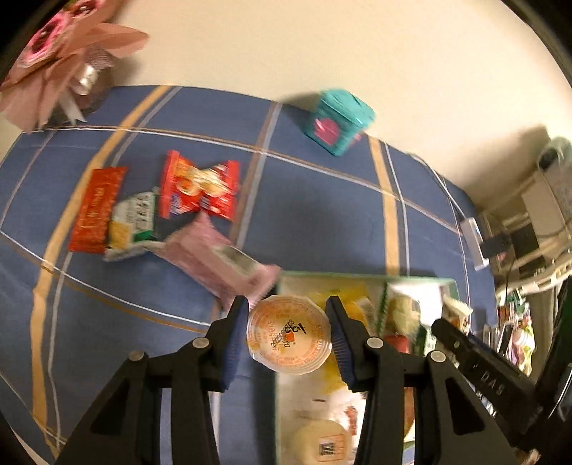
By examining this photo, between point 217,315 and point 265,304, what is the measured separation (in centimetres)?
10.7

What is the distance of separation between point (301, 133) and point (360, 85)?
0.499ft

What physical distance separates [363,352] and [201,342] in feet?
0.206

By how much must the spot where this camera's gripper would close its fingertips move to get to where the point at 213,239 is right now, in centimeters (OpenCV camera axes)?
(-6.4, -4.0, 5.8)

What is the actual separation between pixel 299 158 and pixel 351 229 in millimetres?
125

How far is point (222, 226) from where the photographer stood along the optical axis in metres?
0.227

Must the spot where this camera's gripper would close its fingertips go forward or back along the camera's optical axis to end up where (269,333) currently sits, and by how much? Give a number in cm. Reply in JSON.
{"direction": "back", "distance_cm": 2.7}

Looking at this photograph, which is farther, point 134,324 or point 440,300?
point 440,300

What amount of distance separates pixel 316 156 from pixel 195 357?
309 millimetres

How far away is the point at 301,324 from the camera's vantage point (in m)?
0.104

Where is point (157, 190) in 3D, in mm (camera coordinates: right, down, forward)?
(-134, -58, 199)

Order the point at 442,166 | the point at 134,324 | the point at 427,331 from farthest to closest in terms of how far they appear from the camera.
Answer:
the point at 442,166 > the point at 427,331 > the point at 134,324

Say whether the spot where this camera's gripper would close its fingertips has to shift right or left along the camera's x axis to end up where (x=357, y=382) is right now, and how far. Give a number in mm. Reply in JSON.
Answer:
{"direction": "right", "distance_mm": 25}

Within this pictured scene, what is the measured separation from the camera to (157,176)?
0.224m

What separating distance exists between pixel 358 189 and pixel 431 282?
176 millimetres

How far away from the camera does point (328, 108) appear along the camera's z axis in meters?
0.264

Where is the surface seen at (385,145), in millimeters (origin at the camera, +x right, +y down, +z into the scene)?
(212, -213, 397)

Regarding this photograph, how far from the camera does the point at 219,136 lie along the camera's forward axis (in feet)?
0.895

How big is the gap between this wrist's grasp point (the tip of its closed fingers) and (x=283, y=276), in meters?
0.066

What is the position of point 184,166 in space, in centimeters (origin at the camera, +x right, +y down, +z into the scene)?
(-10.4, -8.2, 20.0)

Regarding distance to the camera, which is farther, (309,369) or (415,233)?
(415,233)

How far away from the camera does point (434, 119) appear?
0.319 metres

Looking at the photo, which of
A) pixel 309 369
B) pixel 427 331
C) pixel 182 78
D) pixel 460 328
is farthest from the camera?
pixel 182 78

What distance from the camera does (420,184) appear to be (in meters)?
0.381

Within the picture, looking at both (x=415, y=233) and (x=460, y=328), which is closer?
(x=460, y=328)

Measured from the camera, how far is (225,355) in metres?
0.072

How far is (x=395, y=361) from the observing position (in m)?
0.063
